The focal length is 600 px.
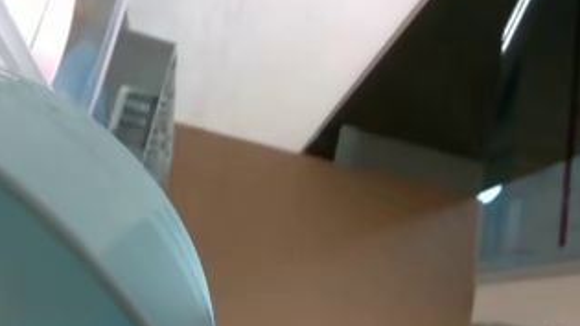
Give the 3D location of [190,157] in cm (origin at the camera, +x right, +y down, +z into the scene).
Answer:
(-21.2, -1.2, 125.0)

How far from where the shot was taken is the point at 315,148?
1248mm

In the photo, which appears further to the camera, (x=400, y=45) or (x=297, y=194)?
(x=297, y=194)

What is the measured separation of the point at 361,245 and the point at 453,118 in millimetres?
339

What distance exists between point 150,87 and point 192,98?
1.564 feet

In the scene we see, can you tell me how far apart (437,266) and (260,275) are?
1.201 ft

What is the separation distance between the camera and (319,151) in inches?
50.43

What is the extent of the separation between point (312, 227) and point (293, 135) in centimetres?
20.5

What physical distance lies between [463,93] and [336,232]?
16.42 inches

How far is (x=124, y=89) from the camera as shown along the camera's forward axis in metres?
0.614

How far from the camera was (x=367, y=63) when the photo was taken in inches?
33.87

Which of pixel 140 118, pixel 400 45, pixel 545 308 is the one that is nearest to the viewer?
pixel 140 118

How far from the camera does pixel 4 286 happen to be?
0.121 metres

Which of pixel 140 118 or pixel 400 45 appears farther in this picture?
pixel 400 45

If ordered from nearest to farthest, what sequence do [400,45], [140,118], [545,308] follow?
1. [140,118]
2. [400,45]
3. [545,308]

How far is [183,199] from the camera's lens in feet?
4.005

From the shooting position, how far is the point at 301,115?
1073 millimetres

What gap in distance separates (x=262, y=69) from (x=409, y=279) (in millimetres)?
579

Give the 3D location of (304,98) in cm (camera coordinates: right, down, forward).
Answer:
(2.1, -10.7, 100.9)

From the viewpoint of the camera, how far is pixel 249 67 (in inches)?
36.47

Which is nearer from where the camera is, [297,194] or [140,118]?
[140,118]

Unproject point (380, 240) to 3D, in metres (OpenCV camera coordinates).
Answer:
(0.180, 0.160, 1.271)

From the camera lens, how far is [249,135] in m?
1.229
